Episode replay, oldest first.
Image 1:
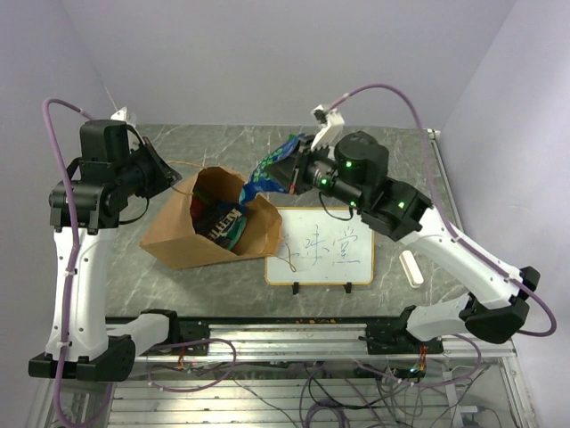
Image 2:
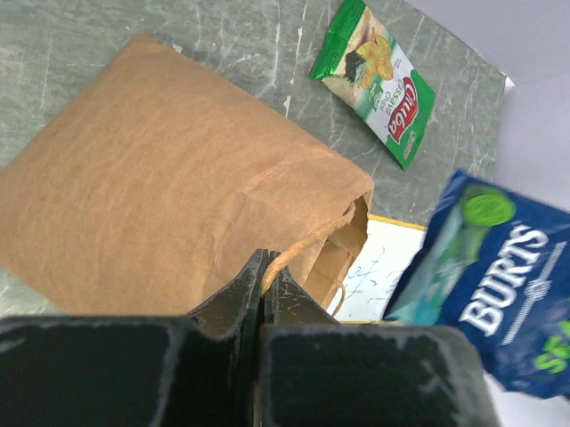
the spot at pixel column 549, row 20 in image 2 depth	67.7 cm.
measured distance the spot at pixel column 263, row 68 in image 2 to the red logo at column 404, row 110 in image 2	29.4 cm.
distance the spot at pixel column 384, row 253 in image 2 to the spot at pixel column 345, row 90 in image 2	27.3 cm.
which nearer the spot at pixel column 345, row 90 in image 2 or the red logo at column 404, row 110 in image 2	The spot at pixel column 345, row 90 in image 2.
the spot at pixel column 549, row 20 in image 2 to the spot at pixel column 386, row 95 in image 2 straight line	37.3 cm.
